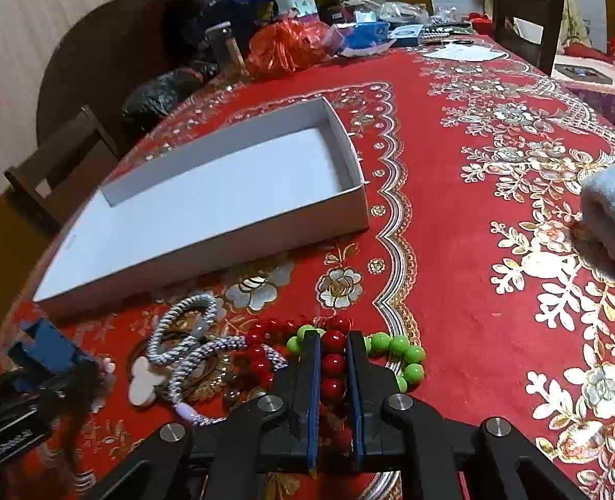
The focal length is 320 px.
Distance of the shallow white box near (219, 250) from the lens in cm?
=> Close to 20.8 cm.
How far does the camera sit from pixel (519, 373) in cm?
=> 11.4 cm, roughly.
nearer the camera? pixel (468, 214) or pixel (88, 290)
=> Pixel (468, 214), by the look of it.
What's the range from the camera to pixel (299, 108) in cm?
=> 34.7 cm, roughly.
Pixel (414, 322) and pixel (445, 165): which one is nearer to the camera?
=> Pixel (414, 322) is nearer the lens.
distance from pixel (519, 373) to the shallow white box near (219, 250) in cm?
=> I get 19.1 cm.
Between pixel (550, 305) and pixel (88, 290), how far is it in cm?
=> My estimate is 33.1 cm.
